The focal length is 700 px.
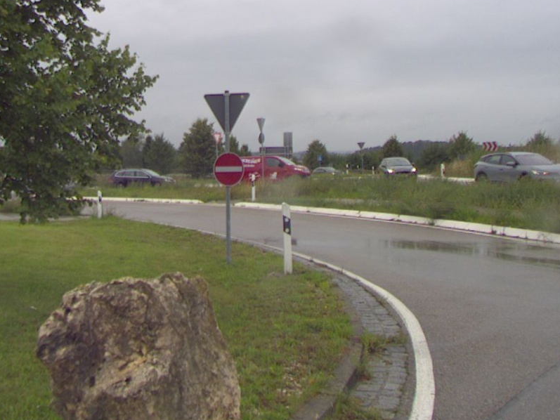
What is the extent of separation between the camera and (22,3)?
8427 millimetres

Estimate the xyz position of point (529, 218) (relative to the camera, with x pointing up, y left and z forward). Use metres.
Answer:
(-0.14, -5.57, 17.46)

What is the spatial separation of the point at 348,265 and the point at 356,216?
10344mm

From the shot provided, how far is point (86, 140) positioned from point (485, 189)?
18487 mm

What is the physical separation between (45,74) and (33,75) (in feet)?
2.95

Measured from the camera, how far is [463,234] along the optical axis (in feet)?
56.9

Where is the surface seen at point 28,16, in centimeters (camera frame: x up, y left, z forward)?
(231, 310, 814)

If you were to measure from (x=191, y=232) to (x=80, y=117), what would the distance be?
37.3 feet

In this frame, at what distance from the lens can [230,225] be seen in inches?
844

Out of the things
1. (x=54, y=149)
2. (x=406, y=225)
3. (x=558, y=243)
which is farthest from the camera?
(x=406, y=225)

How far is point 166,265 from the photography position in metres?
12.1

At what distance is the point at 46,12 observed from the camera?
362 inches

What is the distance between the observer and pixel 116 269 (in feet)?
36.1

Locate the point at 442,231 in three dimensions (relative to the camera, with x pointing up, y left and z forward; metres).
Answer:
(-0.46, -3.78, 17.94)

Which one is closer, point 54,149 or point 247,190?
point 54,149

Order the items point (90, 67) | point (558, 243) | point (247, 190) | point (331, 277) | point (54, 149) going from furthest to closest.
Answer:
point (247, 190) → point (558, 243) → point (331, 277) → point (90, 67) → point (54, 149)

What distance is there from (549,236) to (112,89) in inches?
432

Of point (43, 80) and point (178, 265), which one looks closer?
point (43, 80)

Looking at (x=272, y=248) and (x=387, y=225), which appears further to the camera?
(x=387, y=225)

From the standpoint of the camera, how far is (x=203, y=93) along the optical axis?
12.4 metres

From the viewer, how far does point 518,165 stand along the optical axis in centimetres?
3035

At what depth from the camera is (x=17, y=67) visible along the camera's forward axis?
881 cm

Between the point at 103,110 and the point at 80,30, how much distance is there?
1.06 meters
